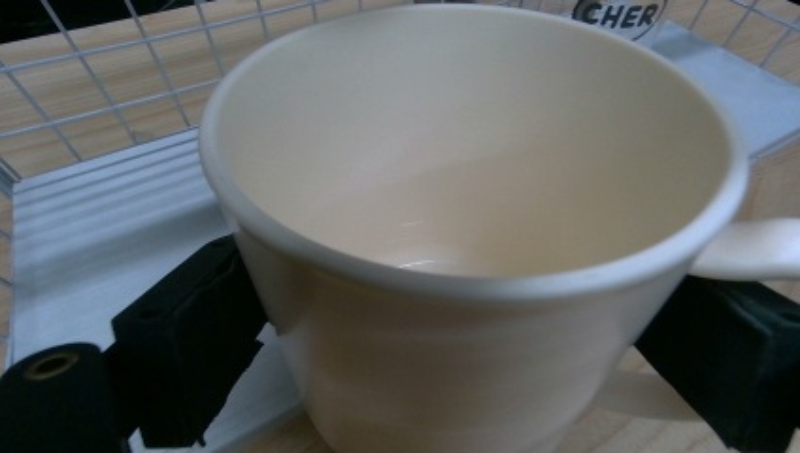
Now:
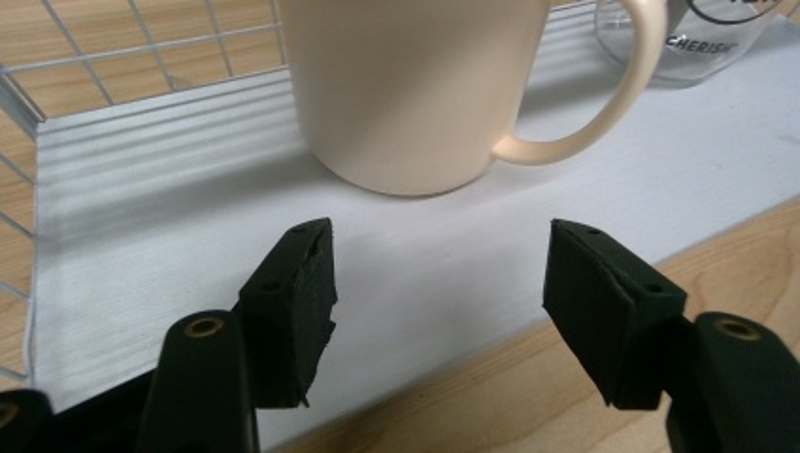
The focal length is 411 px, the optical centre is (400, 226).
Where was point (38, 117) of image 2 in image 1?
[14, 179]
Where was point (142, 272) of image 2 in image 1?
[110, 306]
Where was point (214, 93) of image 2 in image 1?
[172, 142]
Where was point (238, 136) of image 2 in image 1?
[195, 179]
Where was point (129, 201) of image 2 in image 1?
[97, 245]
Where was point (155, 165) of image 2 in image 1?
[120, 211]
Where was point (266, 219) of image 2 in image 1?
hidden
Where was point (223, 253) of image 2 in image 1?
hidden
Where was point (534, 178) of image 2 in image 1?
hidden
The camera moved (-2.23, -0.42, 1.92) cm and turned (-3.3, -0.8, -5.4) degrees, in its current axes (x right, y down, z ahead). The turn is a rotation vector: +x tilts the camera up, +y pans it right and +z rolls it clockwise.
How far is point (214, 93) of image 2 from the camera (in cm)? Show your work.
Match in image 1: (172, 142)
Lens distortion: small
Corrected for the turn = (172, 142) rotated by (3.3, 0.8, 5.4) degrees = (186, 97)
Parallax in x = 186 - 214 = -28 px
Pixels from centre = 186 - 400 = -214 px
Depth = (focal length * move right - pixels from centre * move ahead) / parallax = (411 * (-2.23) - (-214) * 1.92) / (-28) = (-916.53 - (-410.88)) / (-28) = -505.65 / (-28) = 18.1 cm
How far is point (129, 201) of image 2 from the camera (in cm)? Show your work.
Match in image 1: (97, 245)
Lens distortion: small
Corrected for the turn = (97, 245) rotated by (3.3, 0.8, 5.4) degrees = (106, 193)
Parallax in x = 106 - 129 = -23 px
Pixels from centre = 106 - 400 = -294 px
Depth = (focal length * move right - pixels from centre * move ahead) / parallax = (411 * (-2.23) - (-294) * 1.92) / (-23) = (-916.53 - (-564.48)) / (-23) = -352.05 / (-23) = 15.3 cm
